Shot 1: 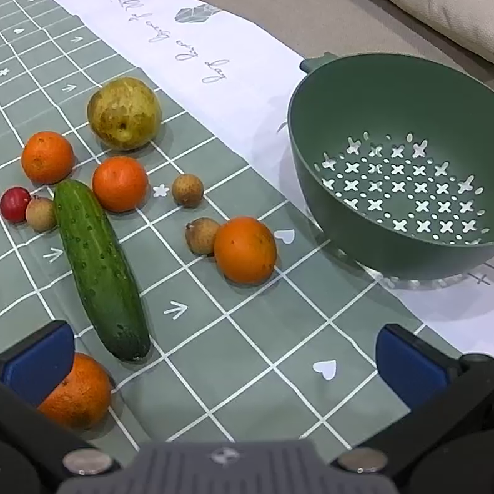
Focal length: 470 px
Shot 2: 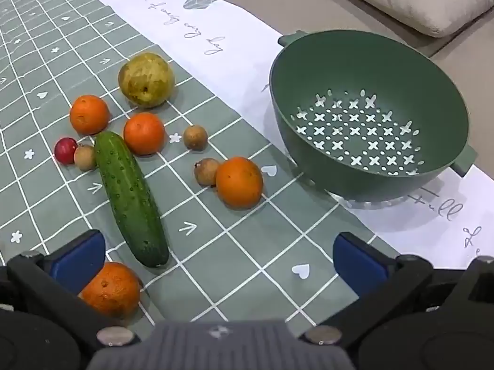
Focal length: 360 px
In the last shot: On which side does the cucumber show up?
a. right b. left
b
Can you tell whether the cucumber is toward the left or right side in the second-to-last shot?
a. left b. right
a
